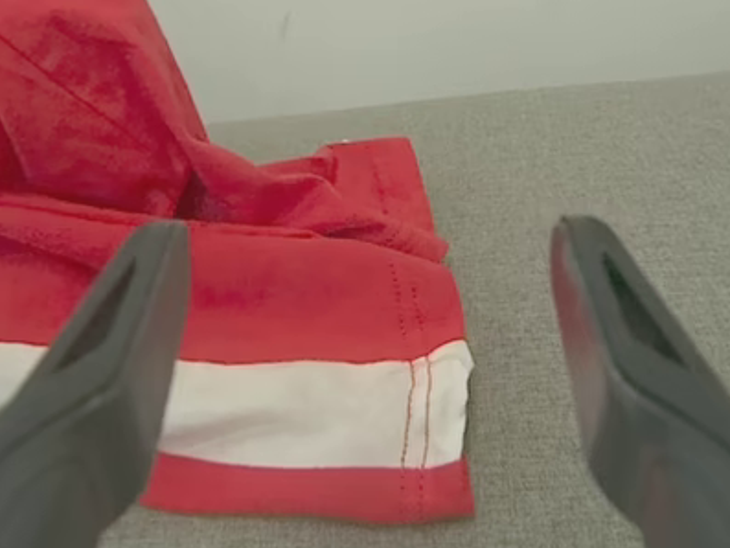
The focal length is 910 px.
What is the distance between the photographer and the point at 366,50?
2.032 ft

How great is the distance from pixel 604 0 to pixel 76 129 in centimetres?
43.1

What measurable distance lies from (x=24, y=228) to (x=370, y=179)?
0.126 meters

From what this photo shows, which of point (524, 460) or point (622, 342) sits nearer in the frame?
point (622, 342)

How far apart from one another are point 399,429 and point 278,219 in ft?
0.267

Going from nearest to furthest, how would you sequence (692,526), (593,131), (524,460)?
(692,526), (524,460), (593,131)

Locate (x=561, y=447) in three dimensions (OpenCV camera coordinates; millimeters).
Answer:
(54, 47, 242)

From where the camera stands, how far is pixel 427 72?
624mm

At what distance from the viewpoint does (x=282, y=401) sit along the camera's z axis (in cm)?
24.5

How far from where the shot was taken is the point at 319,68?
0.630 m

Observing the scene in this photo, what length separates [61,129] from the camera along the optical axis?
258 millimetres

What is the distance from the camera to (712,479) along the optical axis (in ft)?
0.243

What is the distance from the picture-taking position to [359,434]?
9.38 inches

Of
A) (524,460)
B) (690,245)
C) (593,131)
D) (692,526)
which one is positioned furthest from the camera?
(593,131)

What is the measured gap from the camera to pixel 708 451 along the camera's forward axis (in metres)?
0.076

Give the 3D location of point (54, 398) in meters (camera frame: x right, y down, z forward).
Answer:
(-0.029, 0.011, 0.085)

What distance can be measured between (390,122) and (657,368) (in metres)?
0.369

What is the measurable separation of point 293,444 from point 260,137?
245 mm

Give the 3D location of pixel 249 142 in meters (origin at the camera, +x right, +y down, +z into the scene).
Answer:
(-0.057, -0.066, 0.446)

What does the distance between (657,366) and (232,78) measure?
58.7cm

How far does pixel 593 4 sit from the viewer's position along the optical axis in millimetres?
587

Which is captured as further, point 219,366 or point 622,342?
point 219,366

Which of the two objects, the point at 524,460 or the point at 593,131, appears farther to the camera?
the point at 593,131
